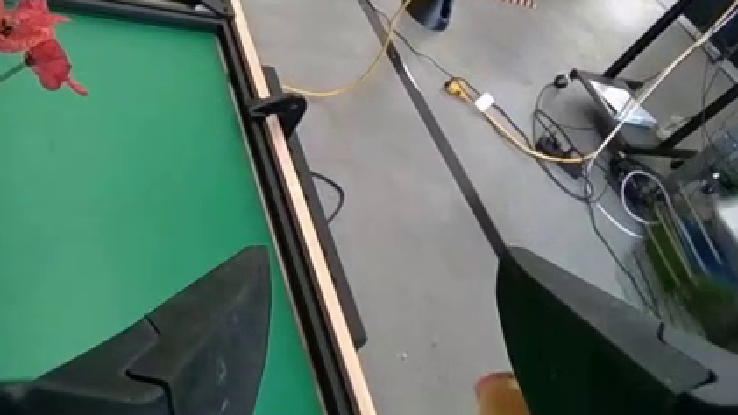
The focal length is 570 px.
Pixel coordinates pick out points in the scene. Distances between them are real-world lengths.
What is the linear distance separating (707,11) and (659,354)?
3715 millimetres

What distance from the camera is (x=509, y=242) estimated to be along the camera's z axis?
233.9 cm

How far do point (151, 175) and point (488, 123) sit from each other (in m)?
2.449

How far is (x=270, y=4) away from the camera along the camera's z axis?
8.399ft

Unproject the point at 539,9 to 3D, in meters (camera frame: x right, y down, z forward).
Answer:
(1.218, -1.431, 4.132)

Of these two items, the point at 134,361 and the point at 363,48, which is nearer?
the point at 134,361

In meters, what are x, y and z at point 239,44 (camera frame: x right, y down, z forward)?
(-0.164, -0.205, 0.699)

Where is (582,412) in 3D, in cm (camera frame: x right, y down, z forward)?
(2.9, 2.7, 8.0)

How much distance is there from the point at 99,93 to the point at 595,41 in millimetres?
4261

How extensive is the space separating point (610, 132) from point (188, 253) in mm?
3244

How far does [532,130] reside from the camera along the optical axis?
9.828 feet

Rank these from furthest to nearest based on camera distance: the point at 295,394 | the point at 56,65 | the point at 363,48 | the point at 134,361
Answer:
the point at 363,48 > the point at 295,394 > the point at 56,65 > the point at 134,361

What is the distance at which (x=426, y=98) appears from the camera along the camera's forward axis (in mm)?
2702

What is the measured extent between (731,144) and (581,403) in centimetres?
341.2

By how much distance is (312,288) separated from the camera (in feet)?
1.750

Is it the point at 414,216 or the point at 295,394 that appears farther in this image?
the point at 414,216

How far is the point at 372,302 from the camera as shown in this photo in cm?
181.8

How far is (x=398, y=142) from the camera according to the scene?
2395 mm

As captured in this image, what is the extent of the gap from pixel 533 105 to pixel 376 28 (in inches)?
38.54

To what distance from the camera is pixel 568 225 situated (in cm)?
261.0

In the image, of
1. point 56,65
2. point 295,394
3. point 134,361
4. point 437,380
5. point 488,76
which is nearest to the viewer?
point 134,361

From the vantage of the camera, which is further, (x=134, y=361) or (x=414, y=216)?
(x=414, y=216)

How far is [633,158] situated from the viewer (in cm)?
323.2
